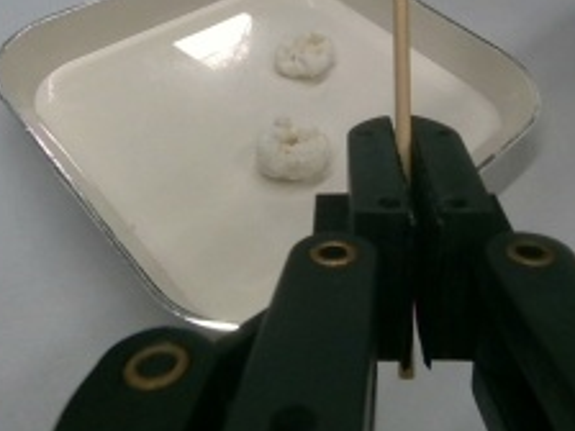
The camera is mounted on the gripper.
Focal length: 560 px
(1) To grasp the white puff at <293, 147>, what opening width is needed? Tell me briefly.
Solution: Roughly 0.023 m.
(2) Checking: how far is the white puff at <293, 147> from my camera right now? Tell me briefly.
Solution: Its depth is about 0.178 m.
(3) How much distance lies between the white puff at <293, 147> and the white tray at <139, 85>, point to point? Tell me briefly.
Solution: Roughly 0.070 m in a straight line.
